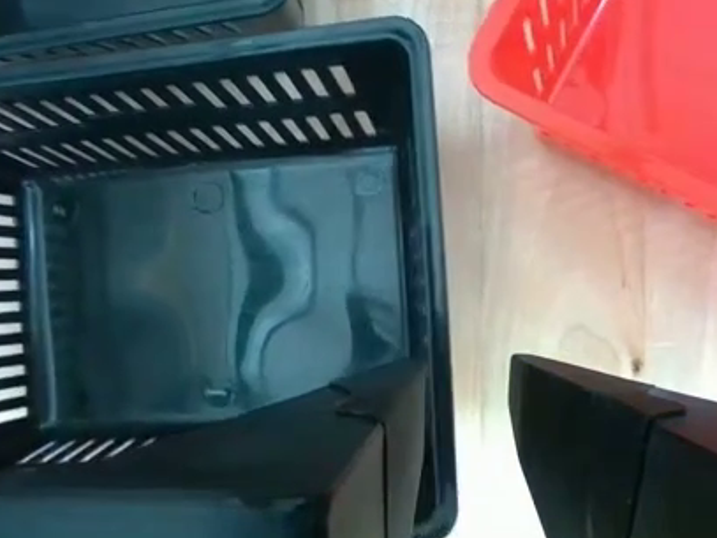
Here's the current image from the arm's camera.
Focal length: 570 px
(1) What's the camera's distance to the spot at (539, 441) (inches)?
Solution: Roughly 3.4 in.
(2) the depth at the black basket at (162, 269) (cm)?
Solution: Roughly 20.4 cm.
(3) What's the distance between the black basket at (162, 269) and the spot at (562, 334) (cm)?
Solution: Roughly 13.6 cm.
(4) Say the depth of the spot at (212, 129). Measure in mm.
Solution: Roughly 181 mm.
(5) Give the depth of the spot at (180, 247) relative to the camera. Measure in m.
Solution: Roughly 0.203 m.
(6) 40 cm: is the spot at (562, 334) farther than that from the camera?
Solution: No.
